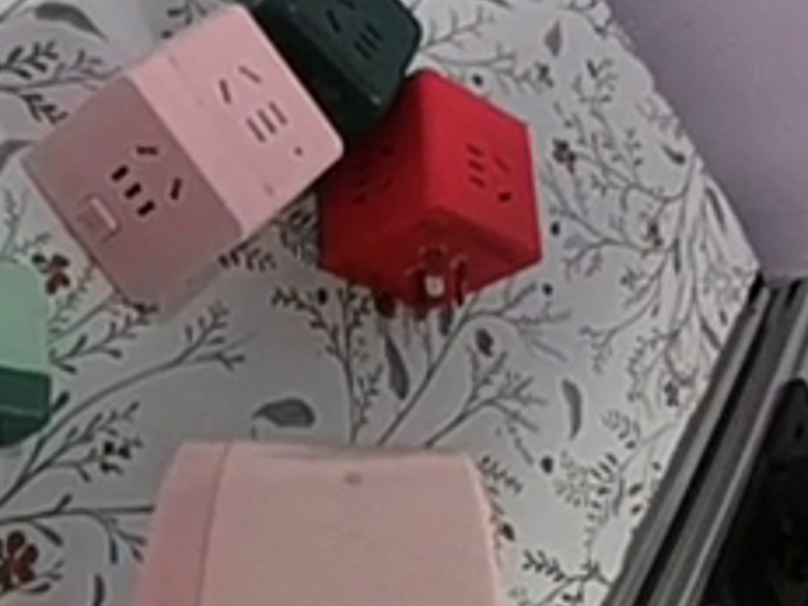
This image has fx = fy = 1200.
- Is the pink cube plug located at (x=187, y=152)'s pixel x-coordinate greater than half the image width?
- no
- Which border of the frame, right or left, lies furthest from the pink cube plug?
- right
